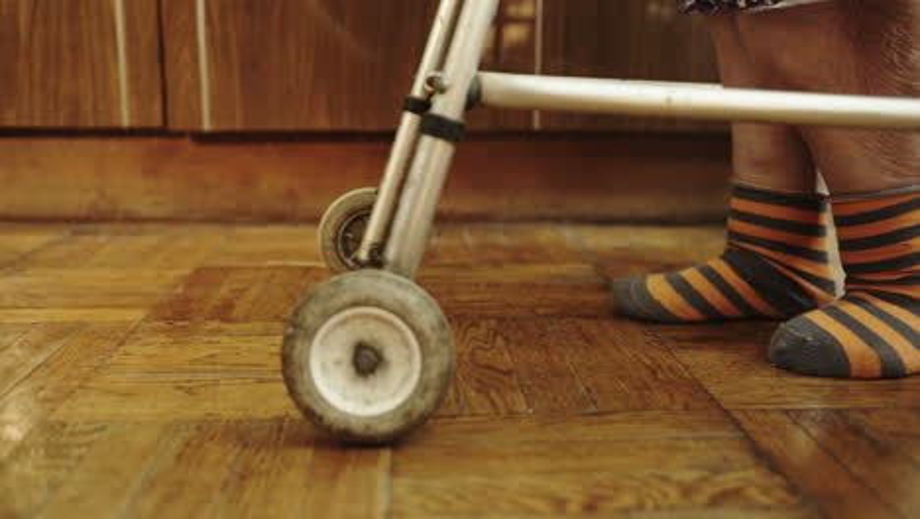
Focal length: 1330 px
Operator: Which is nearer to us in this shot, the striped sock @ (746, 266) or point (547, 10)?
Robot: The striped sock @ (746, 266) is nearer.
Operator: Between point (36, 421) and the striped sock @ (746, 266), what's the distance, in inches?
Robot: 26.1 inches or so.
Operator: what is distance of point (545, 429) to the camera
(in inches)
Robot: Roughly 39.4 inches.
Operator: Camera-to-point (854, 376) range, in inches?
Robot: Close to 43.7 inches.
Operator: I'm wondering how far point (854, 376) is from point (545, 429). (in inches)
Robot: approx 11.3 inches
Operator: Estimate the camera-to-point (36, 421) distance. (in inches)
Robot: Somewhere near 39.7 inches.
